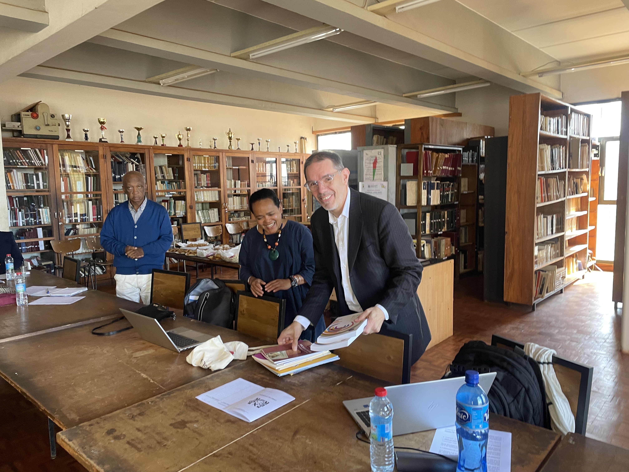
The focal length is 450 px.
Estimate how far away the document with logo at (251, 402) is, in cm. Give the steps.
Edge pixels: (196, 397), (294, 398)
Actual size ≈ 37.3 cm
Size in pixels = √((294 - 196)² + (398 - 397)²) = 98 px
Distance from the camera = focal length × actual size / size in pixels = 450 × 37.3 / 98 = 171.3 cm
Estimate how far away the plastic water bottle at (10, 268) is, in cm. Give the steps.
Edge pixels: (8, 253), (10, 279)
Actual size ≈ 23.6 cm
Size in pixels = √((10 - 8)² + (279 - 253)²) = 26 px
Distance from the camera = focal length × actual size / size in pixels = 450 × 23.6 / 26 = 408.5 cm
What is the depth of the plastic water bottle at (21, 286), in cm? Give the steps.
Edge pixels: (20, 267), (23, 305)
Actual size ≈ 28.5 cm
Size in pixels = √((23 - 20)² + (305 - 267)²) = 38 px
Distance from the camera = focal length × actual size / size in pixels = 450 × 28.5 / 38 = 337.5 cm
